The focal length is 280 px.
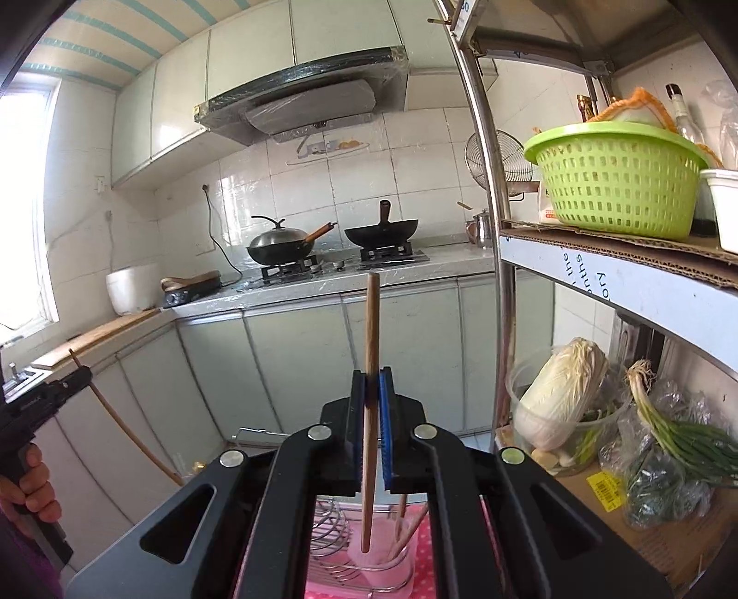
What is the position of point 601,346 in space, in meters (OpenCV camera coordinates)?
(0.671, 0.123, 0.619)

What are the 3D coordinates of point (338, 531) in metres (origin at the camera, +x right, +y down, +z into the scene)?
(-0.050, 0.352, 0.333)

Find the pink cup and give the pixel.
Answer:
(383, 555)

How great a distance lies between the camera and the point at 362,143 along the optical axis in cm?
130.9

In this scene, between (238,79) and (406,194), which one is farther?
(406,194)

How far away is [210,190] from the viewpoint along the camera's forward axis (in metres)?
1.42

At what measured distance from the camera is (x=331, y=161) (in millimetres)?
1347

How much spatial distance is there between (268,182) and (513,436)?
1.56 metres

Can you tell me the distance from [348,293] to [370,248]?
304mm

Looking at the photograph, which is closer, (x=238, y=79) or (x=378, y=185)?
(x=238, y=79)

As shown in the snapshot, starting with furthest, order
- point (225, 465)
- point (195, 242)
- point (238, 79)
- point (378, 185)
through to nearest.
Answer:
point (195, 242) → point (378, 185) → point (238, 79) → point (225, 465)

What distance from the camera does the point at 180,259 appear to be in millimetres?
1548

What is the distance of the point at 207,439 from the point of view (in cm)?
109.4

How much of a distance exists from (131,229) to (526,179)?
196.0 cm

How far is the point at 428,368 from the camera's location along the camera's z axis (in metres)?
1.00

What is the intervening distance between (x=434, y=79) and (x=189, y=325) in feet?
4.82

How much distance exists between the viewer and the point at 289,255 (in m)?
1.17

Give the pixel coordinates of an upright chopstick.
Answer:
(370,415)

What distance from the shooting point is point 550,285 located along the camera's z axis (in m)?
0.88
